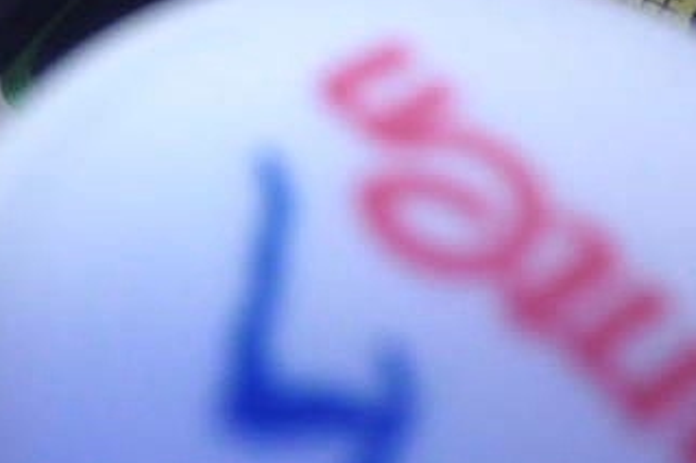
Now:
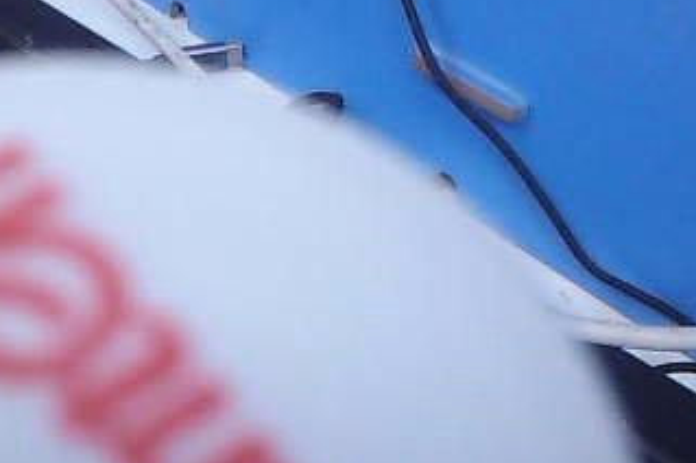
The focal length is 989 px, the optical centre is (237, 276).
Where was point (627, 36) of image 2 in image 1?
out of view
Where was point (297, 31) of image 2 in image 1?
out of view
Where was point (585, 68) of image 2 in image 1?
out of view
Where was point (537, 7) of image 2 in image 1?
out of view
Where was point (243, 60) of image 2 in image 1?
out of view
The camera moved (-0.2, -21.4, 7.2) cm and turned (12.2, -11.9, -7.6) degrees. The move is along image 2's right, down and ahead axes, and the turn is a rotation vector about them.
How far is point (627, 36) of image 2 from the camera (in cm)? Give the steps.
Same point in image 1: out of view, so can't triangulate
Depth: about 25.6 cm
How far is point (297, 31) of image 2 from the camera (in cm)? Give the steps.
Same point in image 1: out of view, so can't triangulate
Depth: about 35.0 cm
